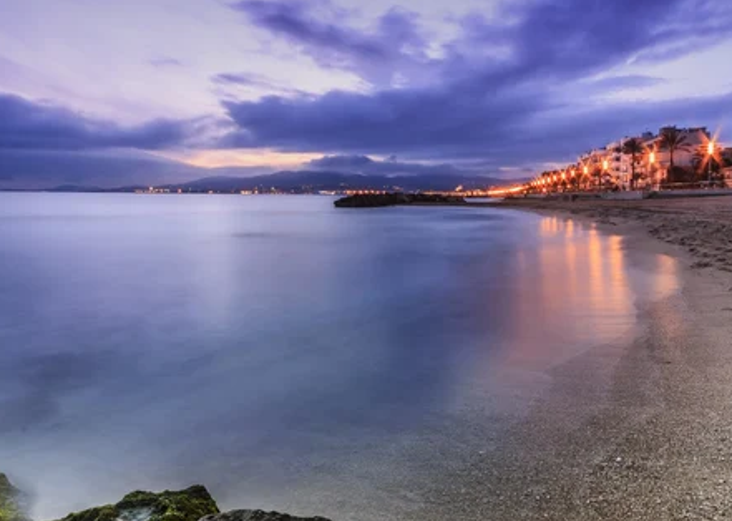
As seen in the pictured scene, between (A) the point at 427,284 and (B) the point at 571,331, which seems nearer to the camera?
(B) the point at 571,331

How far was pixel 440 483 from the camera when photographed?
4356 mm

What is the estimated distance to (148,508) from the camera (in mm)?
3655

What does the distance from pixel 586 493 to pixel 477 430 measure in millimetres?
1562

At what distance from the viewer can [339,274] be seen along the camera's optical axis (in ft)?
64.1

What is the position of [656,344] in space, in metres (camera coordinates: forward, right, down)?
(7.61, 4.15, 1.20)

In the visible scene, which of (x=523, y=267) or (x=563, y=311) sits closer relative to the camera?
(x=563, y=311)

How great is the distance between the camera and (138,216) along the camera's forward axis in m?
73.6

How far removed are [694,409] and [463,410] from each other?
2278mm

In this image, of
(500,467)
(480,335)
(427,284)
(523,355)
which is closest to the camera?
(500,467)

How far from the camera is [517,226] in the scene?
135ft

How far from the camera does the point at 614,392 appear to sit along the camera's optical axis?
594 centimetres

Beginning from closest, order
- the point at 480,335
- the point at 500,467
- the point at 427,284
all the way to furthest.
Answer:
1. the point at 500,467
2. the point at 480,335
3. the point at 427,284

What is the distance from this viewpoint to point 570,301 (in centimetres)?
1194

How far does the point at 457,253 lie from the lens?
2570cm

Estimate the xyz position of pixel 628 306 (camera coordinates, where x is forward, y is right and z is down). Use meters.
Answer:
(10.70, 5.24, 0.92)

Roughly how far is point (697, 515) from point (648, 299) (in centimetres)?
844

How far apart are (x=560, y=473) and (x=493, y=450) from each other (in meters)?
0.73

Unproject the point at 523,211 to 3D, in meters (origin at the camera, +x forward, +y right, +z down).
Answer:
(66.39, 19.29, -5.86)

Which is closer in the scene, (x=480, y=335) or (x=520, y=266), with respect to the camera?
(x=480, y=335)

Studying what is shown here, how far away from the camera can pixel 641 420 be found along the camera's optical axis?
5.04m

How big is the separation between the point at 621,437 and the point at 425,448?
1.77 metres

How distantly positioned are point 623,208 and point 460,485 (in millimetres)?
48141
